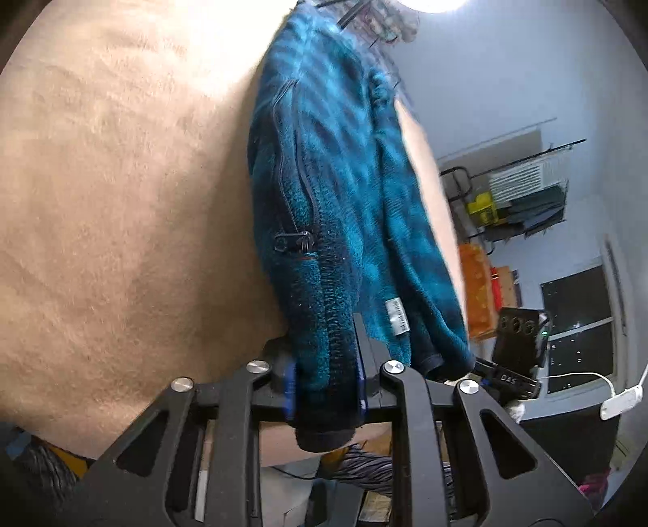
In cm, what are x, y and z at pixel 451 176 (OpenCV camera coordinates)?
(140.3, -91.5, 244.7)

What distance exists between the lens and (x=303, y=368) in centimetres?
8.2

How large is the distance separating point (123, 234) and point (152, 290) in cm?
3.2

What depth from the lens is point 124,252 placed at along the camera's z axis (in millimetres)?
94

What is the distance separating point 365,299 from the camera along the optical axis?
0.597ft

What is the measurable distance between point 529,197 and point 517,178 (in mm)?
445

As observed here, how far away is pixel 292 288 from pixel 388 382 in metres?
0.047

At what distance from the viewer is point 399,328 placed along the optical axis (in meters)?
0.172

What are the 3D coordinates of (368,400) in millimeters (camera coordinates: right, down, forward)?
(13, 41, 65)

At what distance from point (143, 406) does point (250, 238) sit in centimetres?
11.7

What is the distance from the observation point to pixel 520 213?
2.195 m

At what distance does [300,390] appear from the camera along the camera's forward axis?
80mm

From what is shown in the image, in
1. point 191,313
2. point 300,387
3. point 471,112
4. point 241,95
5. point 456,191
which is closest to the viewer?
point 300,387

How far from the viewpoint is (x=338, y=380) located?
0.262ft

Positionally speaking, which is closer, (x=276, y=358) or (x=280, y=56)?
(x=276, y=358)

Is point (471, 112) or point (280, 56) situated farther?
point (471, 112)

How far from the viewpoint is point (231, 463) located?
3.8cm
